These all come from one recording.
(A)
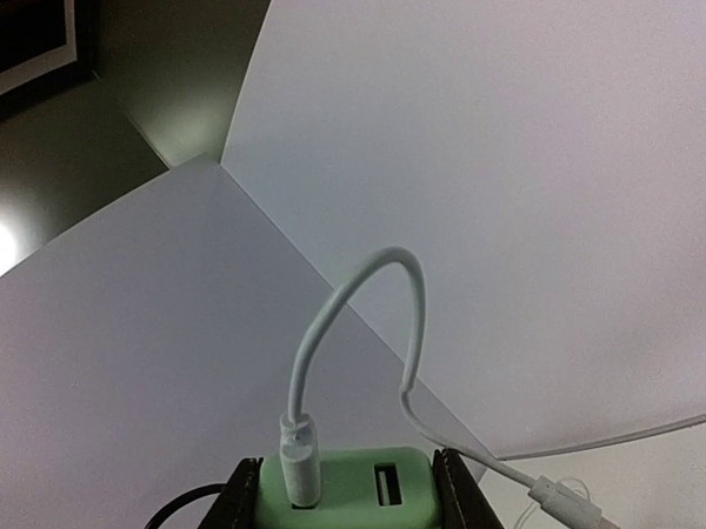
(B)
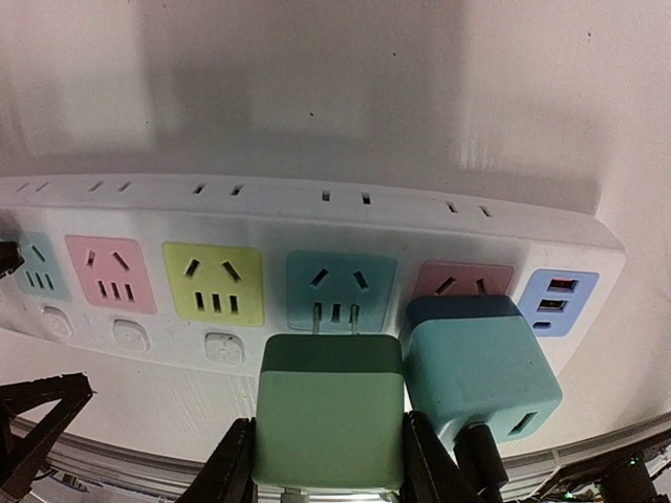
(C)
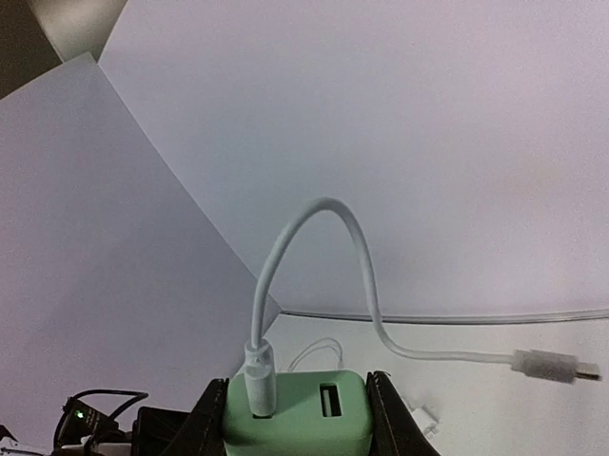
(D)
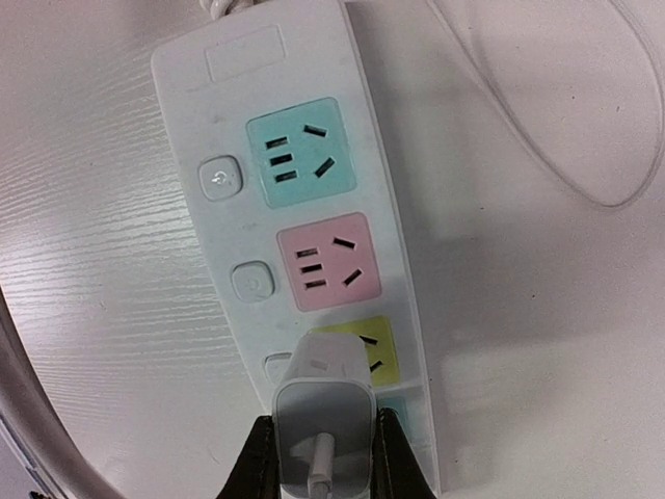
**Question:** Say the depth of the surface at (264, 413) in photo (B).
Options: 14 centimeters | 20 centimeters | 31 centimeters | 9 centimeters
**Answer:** 9 centimeters

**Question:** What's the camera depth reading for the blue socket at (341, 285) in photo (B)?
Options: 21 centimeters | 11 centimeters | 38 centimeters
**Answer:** 11 centimeters

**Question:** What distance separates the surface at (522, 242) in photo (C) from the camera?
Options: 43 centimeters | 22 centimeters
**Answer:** 43 centimeters

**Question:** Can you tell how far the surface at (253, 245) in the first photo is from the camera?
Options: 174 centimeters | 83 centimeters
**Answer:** 83 centimeters

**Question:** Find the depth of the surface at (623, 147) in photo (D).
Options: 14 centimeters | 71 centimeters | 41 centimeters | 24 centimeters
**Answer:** 14 centimeters

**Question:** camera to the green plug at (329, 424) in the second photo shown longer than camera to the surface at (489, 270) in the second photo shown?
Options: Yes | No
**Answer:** No

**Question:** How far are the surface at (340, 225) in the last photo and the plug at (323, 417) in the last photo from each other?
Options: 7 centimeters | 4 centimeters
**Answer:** 7 centimeters

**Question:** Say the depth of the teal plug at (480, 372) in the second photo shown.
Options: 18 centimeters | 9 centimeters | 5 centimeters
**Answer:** 9 centimeters

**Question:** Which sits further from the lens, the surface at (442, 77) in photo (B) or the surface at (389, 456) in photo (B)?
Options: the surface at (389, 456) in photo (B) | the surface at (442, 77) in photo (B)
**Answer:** the surface at (442, 77) in photo (B)

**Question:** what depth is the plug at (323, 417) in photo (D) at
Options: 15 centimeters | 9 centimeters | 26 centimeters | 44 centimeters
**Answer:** 9 centimeters

